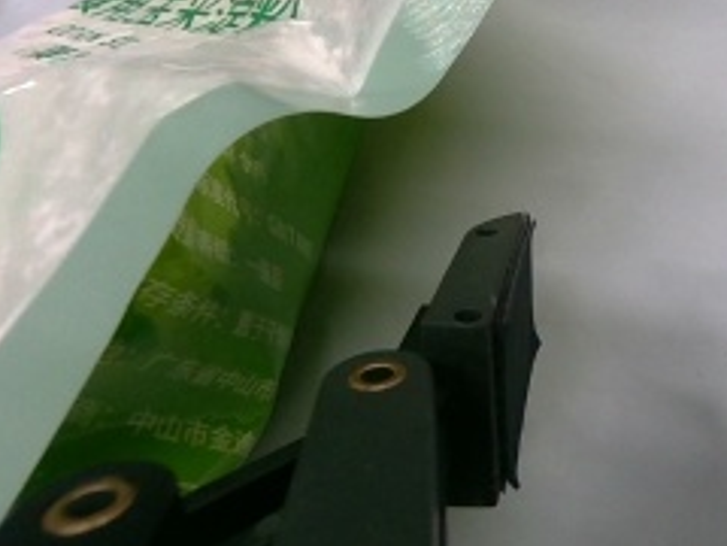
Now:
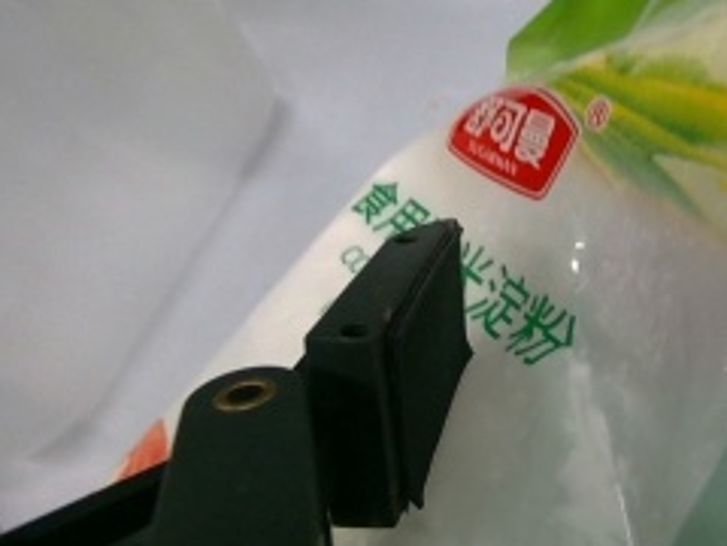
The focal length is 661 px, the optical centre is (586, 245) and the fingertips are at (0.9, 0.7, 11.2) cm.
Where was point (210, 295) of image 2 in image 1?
out of view
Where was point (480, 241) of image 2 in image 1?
out of view
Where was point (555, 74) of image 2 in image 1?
out of view
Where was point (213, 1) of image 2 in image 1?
out of view
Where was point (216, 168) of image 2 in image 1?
out of view
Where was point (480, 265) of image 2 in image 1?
[209, 5]
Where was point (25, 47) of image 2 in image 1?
out of view
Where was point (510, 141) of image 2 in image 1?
out of view
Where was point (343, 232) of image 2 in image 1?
[54, 21]
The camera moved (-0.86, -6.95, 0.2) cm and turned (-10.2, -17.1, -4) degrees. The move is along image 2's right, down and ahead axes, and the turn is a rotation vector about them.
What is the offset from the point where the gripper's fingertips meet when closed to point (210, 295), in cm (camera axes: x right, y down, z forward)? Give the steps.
Match in image 1: out of view, so can't triangulate
Depth ≈ 18.0 cm
Right of the camera = (x - centre x) × depth / focal length = (210 - 586) × 18.0 / 661 = -10.2 cm
Down from the camera = (y - centre y) × depth / focal length = (295 - 245) × 18.0 / 661 = 1.4 cm
From the fingertips = (right, down, depth) - fingertips = (-10.2, 1.4, 18.0) - (0.9, 0.7, 11.2) = (-11.1, 0.7, 6.8) cm
Between the fingers? no
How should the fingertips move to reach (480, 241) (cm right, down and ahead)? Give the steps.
Match in image 1: out of view, so can't triangulate
Depth ≈ 12.3 cm
Right of the camera = (x - centre x) × depth / focal length = (480 - 586) × 12.3 / 661 = -2.0 cm
Down from the camera = (y - centre y) × depth / focal length = (241 - 245) × 12.3 / 661 = -0.1 cm
From the fingertips = (right, down, depth) - fingertips = (-2.0, -0.1, 12.3) - (0.9, 0.7, 11.2) = (-2.9, -0.8, 1.1) cm
Between the fingers? maybe
